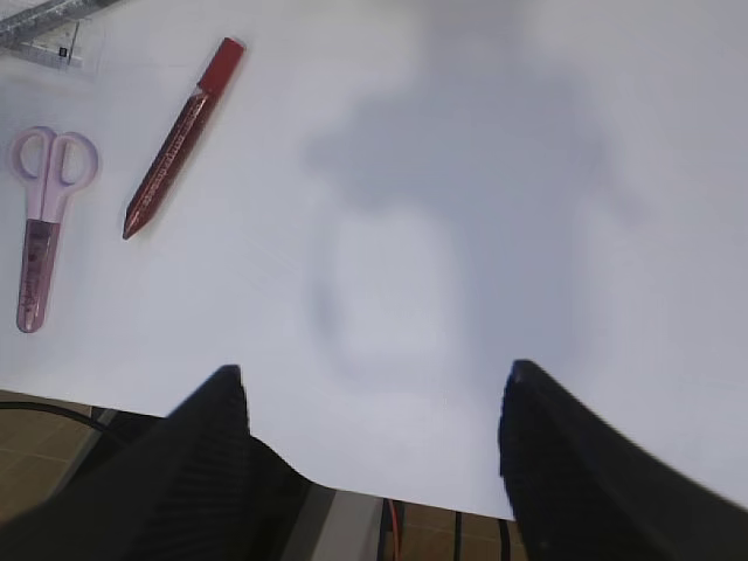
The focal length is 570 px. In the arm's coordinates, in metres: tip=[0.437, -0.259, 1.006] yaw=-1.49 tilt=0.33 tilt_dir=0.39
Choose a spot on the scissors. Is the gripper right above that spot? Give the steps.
Scissors: at (48, 189)
Going straight down, the gripper lands at: (402, 260)
Offset right in the picture ≈ -0.212 m
Offset up in the picture ≈ 0.039 m
Picture right, in the arm's axes = (cos(yaw), sin(yaw)) = (cos(-1.49), sin(-1.49)) = (0.081, -0.997)
Picture up, in the arm's axes = (-sin(yaw), cos(yaw)) = (0.997, 0.081)
Move = offset right · picture right + offset up · picture up = -0.212 · (0.081, -0.997) + 0.039 · (0.997, 0.081) = (0.022, 0.215) m
New position = tip + move = (0.437, -0.259) + (0.022, 0.215) = (0.459, -0.044) m
Length of the move = √(0.022² + 0.215²) = 0.216 m
Lined up (within 0.02 m)? 0.216 ≥ 0.02, so no
